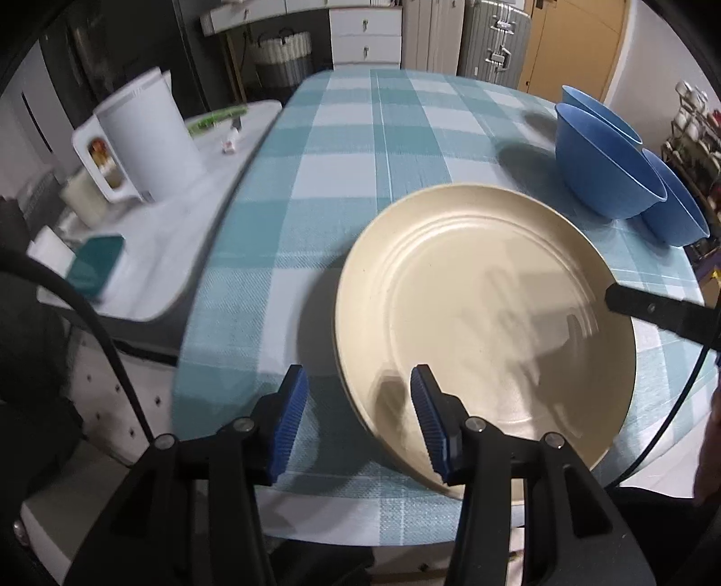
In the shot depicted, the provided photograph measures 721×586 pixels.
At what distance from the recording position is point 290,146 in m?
0.276

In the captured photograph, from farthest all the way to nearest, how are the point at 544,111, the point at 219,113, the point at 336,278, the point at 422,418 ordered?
the point at 219,113 → the point at 544,111 → the point at 336,278 → the point at 422,418

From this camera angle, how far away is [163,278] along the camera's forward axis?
0.302 meters

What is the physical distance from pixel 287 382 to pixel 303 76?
1646 millimetres

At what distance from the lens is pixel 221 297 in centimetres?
18.6

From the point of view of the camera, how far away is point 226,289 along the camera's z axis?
0.620ft

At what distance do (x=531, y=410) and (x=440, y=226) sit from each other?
0.136 m

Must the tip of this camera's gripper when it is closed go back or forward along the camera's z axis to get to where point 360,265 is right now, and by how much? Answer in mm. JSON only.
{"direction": "forward", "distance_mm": 26}

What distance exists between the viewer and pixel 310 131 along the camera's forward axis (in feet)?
0.957

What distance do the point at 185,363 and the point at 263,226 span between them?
4.93 inches

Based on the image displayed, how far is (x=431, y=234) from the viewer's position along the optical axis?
0.602ft

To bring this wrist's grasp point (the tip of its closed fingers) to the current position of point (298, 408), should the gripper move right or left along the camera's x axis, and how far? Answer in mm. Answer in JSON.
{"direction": "left", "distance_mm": 23}

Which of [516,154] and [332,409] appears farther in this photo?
[516,154]

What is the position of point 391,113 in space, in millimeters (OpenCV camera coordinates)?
(45, -250, 312)

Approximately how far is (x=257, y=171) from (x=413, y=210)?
181 millimetres

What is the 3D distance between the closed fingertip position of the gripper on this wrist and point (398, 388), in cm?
2.6

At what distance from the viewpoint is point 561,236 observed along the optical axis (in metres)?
0.165

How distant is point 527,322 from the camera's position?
0.522 feet

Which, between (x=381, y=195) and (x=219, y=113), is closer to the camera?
(x=381, y=195)

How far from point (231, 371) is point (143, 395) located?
684 millimetres

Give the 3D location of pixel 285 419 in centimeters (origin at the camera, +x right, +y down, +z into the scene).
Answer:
(-2.4, 3.9, 8.1)

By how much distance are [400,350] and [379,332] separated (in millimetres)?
16

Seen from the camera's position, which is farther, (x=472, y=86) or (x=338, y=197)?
(x=472, y=86)

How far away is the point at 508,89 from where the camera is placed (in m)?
0.410

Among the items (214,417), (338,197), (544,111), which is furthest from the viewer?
(544,111)

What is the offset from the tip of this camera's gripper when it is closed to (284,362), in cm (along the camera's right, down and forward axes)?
(-4.5, 0.4, 3.3)

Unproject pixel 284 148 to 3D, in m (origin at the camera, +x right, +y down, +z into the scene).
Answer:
(-0.084, -0.171, 0.274)
